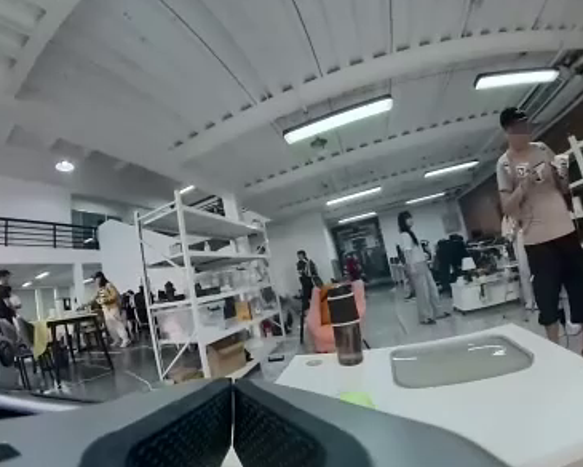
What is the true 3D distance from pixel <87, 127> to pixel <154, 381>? 263 centimetres
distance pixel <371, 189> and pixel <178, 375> 490 centimetres
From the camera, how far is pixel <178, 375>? 186 centimetres
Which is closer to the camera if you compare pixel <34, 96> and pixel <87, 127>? pixel <34, 96>
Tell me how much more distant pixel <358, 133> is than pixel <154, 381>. 182 centimetres
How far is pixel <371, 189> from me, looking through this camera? 523 centimetres
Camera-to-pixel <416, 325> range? 330 centimetres
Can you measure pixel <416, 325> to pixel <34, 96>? 504 centimetres
